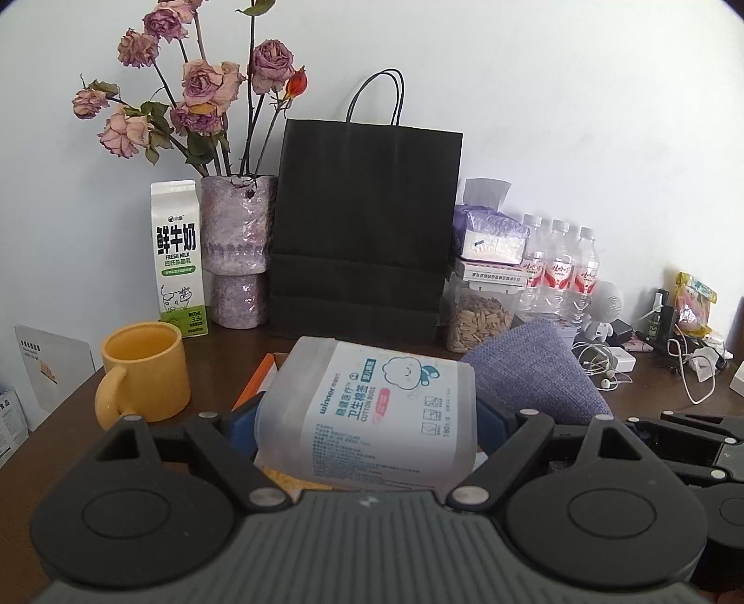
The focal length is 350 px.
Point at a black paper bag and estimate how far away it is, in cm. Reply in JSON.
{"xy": [365, 196], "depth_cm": 46.1}
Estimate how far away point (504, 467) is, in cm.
6.8
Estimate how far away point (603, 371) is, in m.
0.47
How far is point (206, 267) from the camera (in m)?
0.48
